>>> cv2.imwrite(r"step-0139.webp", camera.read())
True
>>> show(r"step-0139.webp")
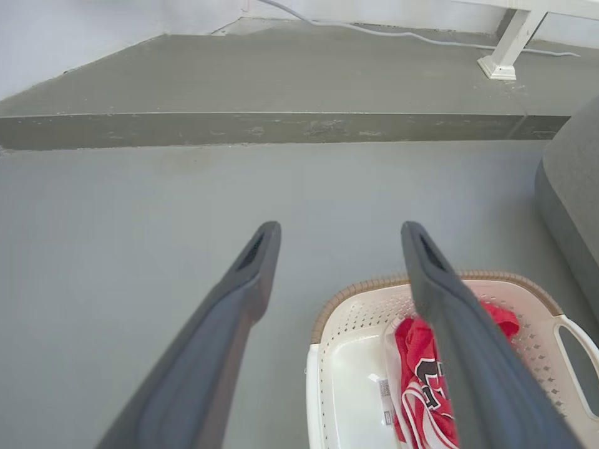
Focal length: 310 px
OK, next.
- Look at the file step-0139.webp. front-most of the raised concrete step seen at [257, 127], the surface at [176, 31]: the raised concrete step seen at [257, 127]
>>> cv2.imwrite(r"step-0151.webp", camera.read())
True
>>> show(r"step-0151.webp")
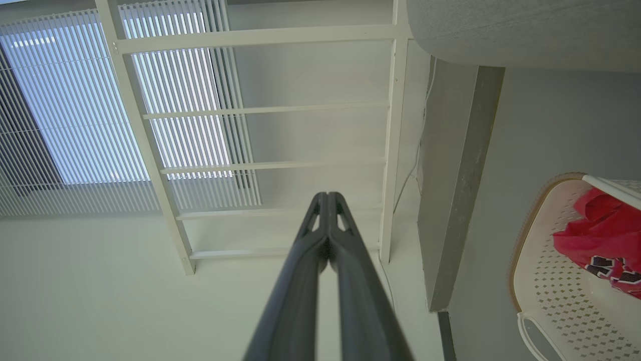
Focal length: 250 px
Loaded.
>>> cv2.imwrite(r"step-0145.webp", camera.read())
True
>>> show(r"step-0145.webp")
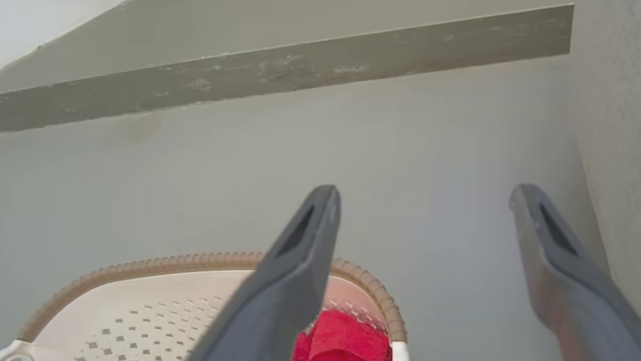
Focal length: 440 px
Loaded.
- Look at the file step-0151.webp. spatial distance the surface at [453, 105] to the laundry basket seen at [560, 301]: 55.4 cm
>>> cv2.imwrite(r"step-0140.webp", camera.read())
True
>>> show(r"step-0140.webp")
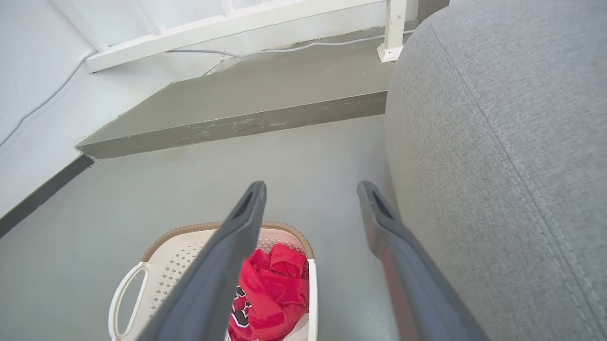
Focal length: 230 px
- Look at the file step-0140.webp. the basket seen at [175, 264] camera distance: 40.3 cm
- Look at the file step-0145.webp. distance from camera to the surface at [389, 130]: 53.7 cm
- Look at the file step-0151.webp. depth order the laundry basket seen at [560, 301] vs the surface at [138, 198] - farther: the surface at [138, 198]
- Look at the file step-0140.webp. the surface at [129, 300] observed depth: 47.1 cm
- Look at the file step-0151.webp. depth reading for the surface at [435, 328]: 96.1 cm
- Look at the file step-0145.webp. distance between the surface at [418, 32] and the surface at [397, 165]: 17.8 cm
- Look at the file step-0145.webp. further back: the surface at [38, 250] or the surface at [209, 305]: the surface at [38, 250]
